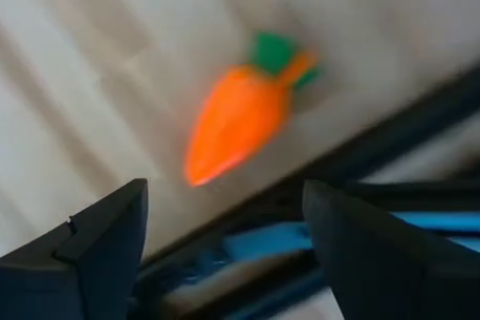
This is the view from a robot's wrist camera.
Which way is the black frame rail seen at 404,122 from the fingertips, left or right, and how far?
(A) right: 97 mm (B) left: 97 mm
A
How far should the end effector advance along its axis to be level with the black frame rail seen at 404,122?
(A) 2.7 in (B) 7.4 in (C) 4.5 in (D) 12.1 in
A
